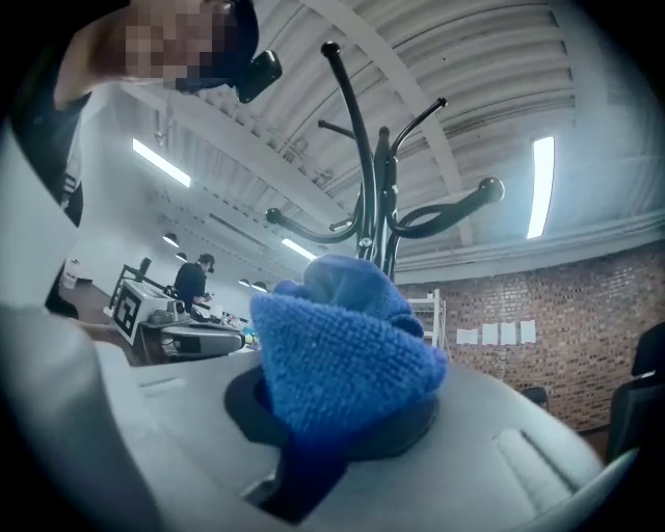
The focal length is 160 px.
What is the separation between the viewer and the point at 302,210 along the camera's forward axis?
2.561 metres

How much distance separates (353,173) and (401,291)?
221.3 cm

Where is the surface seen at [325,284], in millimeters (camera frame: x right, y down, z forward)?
(-6, 12, 89)

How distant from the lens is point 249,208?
2.821 meters

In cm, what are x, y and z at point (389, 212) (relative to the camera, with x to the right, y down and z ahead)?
(6.4, -6.1, 17.8)

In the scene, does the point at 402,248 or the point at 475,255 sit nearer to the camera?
the point at 475,255

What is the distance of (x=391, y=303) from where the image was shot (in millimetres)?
78

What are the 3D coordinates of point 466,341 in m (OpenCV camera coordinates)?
(1.869, 1.121, 1.732)

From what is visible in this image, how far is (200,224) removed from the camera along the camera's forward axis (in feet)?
12.416

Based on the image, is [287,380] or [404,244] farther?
[404,244]

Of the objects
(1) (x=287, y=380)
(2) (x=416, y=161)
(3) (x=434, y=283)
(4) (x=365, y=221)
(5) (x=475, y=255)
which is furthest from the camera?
(3) (x=434, y=283)

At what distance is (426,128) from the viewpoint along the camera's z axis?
0.905m

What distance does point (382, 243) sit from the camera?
0.539 ft

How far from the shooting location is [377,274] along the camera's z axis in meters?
0.087

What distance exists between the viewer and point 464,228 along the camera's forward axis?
162.9cm

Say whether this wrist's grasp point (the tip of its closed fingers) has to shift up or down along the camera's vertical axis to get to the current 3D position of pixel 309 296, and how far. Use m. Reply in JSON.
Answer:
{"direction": "up", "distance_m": 0.034}

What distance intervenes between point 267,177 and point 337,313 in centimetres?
207.3

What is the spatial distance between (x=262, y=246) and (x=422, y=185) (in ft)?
11.468

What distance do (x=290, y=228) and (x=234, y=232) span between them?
372.0 cm

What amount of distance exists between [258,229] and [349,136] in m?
3.457

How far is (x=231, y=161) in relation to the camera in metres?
1.844

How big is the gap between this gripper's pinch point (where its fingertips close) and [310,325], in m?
0.052

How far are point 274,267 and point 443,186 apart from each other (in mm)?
5016

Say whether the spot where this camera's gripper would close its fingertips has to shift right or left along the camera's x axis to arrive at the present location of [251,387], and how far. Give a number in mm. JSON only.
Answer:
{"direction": "left", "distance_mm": 31}

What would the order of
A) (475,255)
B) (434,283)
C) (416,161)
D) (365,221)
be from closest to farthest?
(365,221)
(416,161)
(475,255)
(434,283)

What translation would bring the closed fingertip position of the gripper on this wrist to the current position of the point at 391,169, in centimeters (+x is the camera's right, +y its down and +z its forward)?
(9.6, -20.4, 11.7)

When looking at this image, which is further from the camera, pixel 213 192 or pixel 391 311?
pixel 213 192
